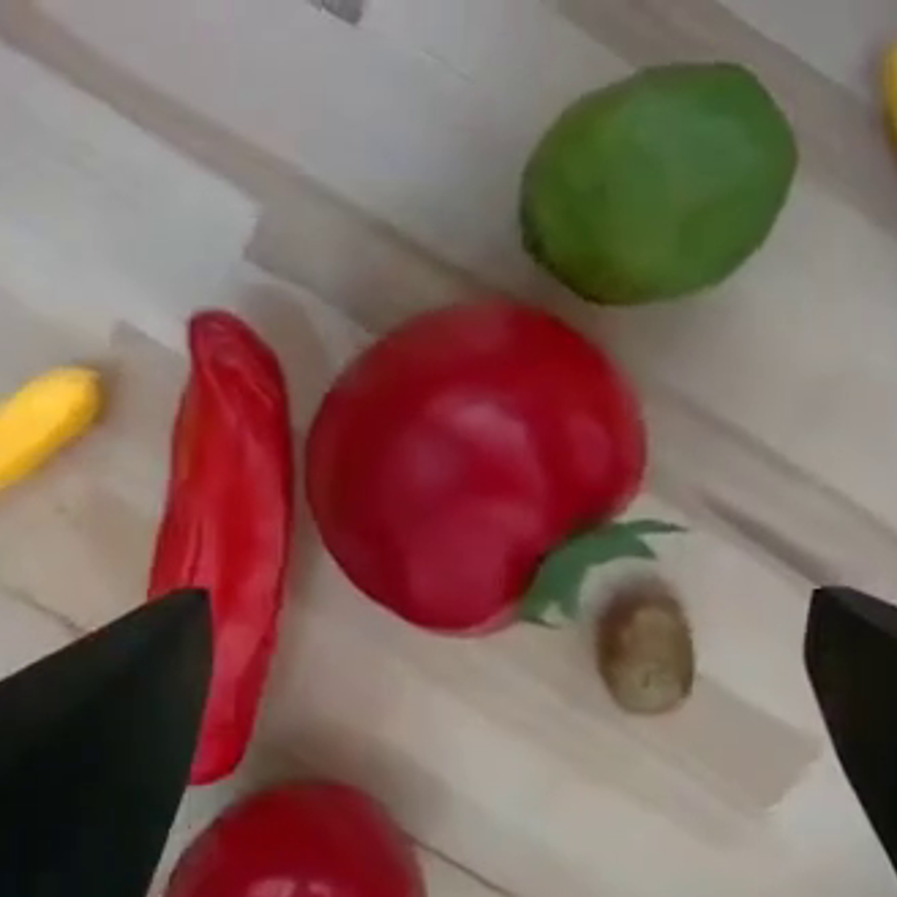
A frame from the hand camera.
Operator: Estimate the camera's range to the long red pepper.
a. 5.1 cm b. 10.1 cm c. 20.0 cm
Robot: c. 20.0 cm
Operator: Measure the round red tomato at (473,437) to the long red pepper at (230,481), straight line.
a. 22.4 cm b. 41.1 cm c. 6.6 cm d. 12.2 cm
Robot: c. 6.6 cm
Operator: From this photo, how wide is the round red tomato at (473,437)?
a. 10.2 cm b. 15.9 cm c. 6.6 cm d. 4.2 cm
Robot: c. 6.6 cm
